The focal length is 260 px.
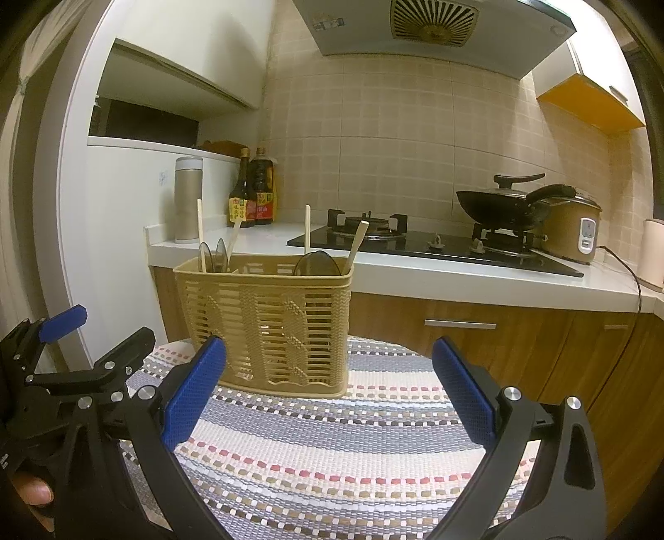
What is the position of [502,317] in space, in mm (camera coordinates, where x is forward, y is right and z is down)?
(391, 318, 88)

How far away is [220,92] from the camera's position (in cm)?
70.7

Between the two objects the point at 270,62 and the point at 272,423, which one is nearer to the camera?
the point at 272,423

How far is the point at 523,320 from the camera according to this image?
1.261 feet

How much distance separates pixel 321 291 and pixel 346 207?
2.630 feet

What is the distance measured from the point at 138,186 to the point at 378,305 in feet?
1.934

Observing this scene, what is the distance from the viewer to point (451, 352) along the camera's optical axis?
86 mm

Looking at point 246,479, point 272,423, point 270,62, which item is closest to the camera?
point 246,479

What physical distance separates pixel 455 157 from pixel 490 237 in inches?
15.41

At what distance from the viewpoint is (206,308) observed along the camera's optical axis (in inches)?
9.41

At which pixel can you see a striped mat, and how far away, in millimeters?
[332, 449], 194 millimeters

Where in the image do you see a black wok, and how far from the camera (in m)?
(502, 202), 0.523 m

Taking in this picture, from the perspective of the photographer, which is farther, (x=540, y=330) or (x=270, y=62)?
(x=270, y=62)

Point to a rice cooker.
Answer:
(575, 229)

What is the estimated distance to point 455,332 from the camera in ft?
1.380

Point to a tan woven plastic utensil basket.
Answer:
(266, 324)

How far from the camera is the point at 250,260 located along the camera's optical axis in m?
0.294

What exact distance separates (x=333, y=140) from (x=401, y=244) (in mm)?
595

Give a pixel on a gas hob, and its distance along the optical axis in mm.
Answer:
(436, 245), 500 mm

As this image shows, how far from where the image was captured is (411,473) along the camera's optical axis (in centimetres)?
16.2

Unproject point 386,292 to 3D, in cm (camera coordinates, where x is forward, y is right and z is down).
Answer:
(41.3, 9.1, 3.6)

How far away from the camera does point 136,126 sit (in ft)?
2.082
